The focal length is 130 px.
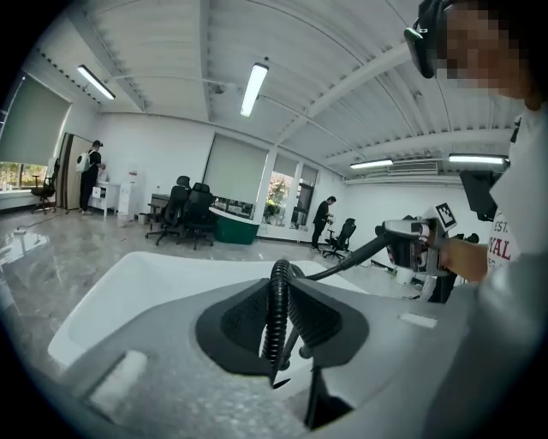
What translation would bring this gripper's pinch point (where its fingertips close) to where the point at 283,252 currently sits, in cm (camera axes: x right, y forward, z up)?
(20.5, 287.6, -80.4)

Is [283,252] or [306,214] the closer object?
[283,252]

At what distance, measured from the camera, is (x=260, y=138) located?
312.2 cm

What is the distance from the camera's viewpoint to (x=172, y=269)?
0.656m

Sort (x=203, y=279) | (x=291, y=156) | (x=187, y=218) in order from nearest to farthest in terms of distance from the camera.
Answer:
(x=203, y=279)
(x=187, y=218)
(x=291, y=156)

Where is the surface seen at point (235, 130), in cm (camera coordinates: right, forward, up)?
(-101.9, 294.1, 224.4)

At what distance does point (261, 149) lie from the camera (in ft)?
11.259

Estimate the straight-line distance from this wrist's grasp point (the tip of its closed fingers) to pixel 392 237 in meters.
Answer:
0.259

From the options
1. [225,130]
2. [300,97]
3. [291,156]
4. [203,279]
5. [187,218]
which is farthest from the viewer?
[291,156]

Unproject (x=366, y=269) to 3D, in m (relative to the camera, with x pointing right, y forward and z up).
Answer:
(2.273, 2.692, -1.330)

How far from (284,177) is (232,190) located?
158.3cm

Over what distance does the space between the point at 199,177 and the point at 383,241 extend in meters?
3.495

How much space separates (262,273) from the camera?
3.062 ft

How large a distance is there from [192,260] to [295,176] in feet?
12.087

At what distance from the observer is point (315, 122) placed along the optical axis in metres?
1.957

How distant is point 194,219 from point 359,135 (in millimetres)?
3744

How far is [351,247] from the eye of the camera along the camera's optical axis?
3972 mm

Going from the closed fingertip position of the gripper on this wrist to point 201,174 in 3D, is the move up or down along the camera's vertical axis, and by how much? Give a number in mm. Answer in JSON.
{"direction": "up", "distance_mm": 1089}

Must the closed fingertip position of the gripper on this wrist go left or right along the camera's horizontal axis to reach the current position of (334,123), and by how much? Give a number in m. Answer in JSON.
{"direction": "right", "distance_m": 1.157}

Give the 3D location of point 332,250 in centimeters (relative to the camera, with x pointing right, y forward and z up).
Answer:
(178.5, 371.9, -106.4)

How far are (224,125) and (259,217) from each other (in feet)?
8.481

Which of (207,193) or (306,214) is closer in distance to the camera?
(207,193)

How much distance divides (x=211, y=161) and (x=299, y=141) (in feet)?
7.810

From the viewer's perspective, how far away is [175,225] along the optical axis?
6.008 ft

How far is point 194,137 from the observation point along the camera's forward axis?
8.492 feet

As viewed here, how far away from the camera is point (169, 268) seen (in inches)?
25.40

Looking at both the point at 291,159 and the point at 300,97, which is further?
the point at 291,159
